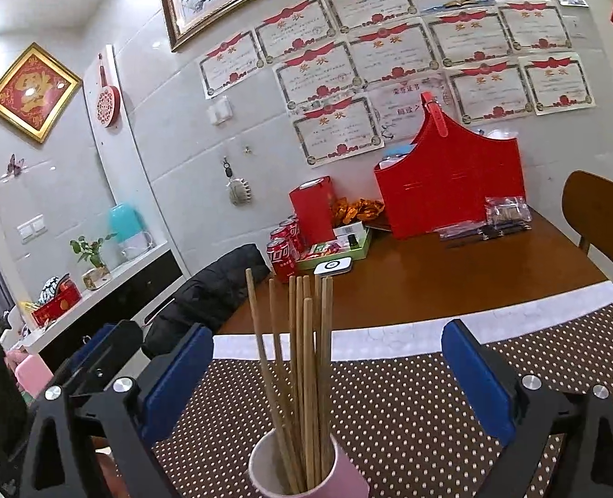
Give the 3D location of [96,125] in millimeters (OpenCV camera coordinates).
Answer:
(-1209, -681, 1189)

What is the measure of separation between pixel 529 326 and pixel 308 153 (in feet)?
2.787

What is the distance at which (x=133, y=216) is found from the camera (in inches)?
51.00

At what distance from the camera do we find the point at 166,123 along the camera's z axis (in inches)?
42.97

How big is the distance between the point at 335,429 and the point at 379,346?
0.157 m

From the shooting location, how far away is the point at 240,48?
85.5 cm

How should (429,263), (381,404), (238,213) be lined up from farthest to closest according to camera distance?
(238,213), (429,263), (381,404)

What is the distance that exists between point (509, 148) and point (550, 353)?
0.546 metres

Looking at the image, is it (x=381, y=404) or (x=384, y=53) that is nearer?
(x=381, y=404)

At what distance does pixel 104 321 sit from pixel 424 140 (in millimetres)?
1302

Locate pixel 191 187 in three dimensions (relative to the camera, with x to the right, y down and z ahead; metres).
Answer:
(-0.514, -0.270, 1.188)

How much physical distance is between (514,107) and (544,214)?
15.37 inches

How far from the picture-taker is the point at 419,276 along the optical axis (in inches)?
22.28

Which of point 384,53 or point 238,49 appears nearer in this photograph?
point 384,53

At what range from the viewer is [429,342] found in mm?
382

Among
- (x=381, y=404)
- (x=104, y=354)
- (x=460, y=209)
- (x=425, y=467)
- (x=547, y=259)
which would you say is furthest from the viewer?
(x=460, y=209)

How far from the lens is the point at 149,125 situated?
3.679 feet

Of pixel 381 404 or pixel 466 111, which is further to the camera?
pixel 466 111

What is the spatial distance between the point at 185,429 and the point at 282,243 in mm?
519

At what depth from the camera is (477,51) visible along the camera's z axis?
0.619 m

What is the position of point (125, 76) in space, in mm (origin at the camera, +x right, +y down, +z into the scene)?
(-947, -861, 1048)

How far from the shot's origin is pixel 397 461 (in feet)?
0.773

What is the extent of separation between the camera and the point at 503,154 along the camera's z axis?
0.578m
